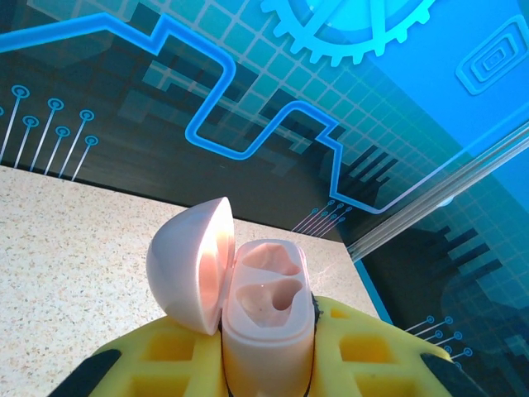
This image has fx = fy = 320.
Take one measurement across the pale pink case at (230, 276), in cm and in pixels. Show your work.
Real size ≈ 4.6 cm
Opposite edges: (178, 214), (310, 373)
Apparent size = √((310 − 178)² + (373 − 214)²) = 207 px
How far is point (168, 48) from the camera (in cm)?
39.5
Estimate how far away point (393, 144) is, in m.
0.663
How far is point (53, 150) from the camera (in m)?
0.454
